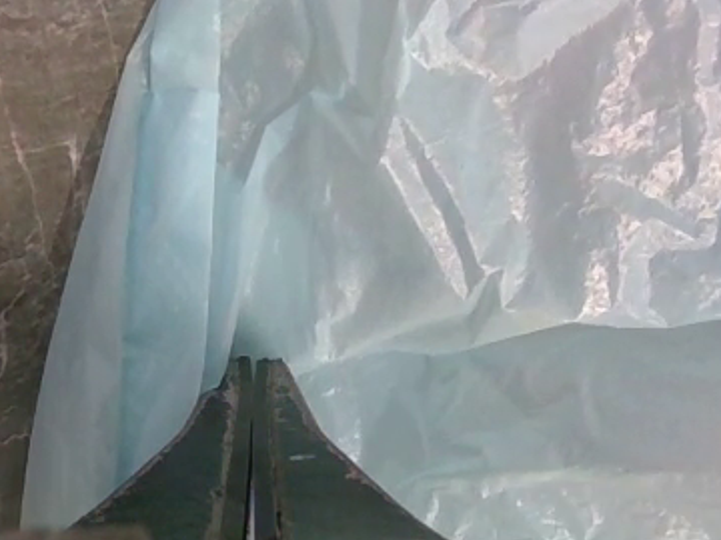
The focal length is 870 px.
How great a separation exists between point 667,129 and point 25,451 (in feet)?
0.44

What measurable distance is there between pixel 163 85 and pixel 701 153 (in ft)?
0.38

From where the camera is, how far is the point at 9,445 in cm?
12.2

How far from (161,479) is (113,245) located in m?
0.04

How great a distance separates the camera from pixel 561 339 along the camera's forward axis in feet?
0.59

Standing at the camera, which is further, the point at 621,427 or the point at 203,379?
the point at 621,427

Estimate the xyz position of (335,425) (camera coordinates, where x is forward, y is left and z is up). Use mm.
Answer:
(157, 5, -28)

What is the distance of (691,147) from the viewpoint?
184 mm

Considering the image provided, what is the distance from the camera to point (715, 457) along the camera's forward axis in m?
0.20

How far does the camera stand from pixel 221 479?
0.09 m

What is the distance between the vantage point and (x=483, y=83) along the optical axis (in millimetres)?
155

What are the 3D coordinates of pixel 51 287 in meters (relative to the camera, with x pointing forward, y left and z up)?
(0.119, 0.044, -0.002)

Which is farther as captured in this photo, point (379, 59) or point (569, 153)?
point (569, 153)

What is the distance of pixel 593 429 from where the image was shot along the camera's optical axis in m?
0.19

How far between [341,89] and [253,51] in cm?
1.7

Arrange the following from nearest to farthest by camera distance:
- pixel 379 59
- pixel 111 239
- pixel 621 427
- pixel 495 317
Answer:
1. pixel 111 239
2. pixel 379 59
3. pixel 495 317
4. pixel 621 427

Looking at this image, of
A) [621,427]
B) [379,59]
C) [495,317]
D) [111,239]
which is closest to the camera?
[111,239]

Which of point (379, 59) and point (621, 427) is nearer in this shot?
point (379, 59)

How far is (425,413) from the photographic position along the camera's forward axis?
0.17 metres

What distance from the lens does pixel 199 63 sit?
12.4 cm

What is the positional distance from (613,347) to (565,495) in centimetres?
3.3

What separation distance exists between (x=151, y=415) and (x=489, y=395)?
0.231 feet

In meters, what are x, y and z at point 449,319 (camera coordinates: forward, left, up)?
(0.162, -0.016, -0.009)
